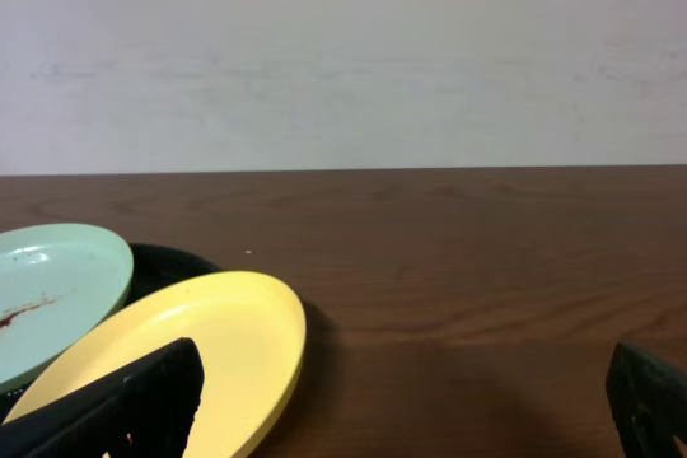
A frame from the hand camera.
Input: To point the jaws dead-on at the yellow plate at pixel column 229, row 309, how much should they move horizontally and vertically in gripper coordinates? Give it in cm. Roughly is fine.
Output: left 13; down 12
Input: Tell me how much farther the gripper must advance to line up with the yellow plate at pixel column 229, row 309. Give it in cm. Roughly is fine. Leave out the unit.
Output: 19
